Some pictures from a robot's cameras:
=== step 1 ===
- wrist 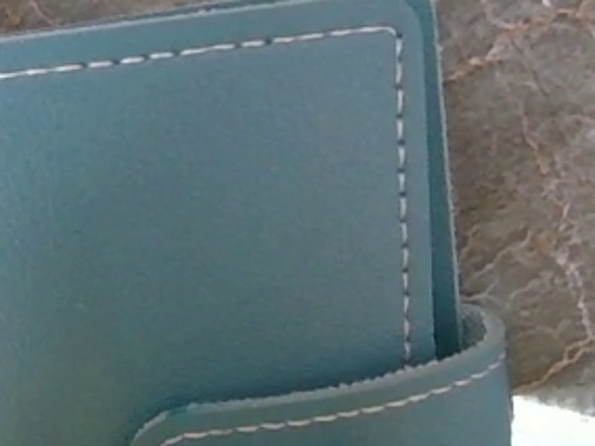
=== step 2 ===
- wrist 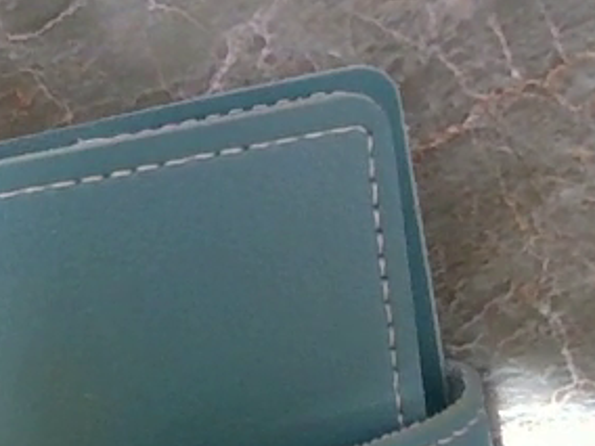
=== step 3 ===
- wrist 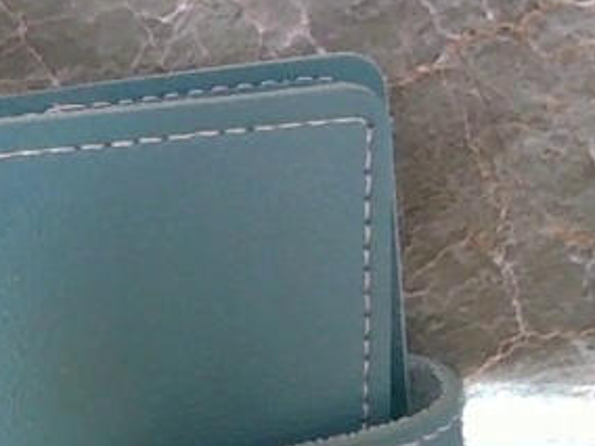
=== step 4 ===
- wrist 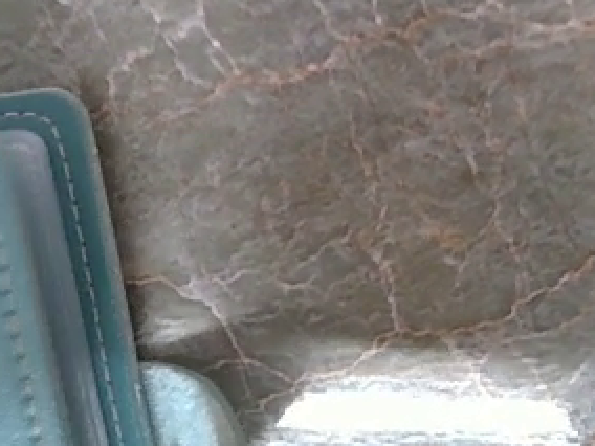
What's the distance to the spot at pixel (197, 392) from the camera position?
12.0 centimetres
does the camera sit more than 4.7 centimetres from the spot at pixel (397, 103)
yes
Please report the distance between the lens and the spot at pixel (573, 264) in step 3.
10.8 centimetres
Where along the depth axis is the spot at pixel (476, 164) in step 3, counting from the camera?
10.6 centimetres
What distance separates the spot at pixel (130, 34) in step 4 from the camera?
10.8 centimetres
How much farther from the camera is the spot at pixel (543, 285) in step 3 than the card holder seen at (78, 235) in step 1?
2.6 centimetres
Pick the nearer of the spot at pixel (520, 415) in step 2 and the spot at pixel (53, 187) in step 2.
the spot at pixel (53, 187) in step 2
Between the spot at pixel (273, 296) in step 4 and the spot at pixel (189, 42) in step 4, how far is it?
3.7 centimetres
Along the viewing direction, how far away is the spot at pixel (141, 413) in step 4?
11.4 centimetres
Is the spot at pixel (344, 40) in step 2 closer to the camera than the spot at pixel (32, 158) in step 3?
no
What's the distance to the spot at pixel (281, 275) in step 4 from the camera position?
11.5 centimetres
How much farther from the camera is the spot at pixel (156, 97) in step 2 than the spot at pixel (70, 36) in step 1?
3.6 centimetres
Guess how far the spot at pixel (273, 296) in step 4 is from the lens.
11.6 centimetres
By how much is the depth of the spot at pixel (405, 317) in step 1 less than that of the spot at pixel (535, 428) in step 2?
2.3 centimetres
